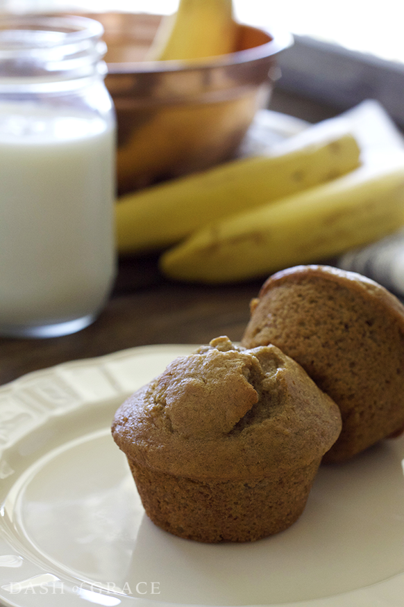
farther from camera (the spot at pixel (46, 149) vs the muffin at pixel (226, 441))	The spot at pixel (46, 149)
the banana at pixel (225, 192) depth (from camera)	58cm
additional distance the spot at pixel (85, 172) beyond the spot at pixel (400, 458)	7cm
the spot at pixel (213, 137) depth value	59cm
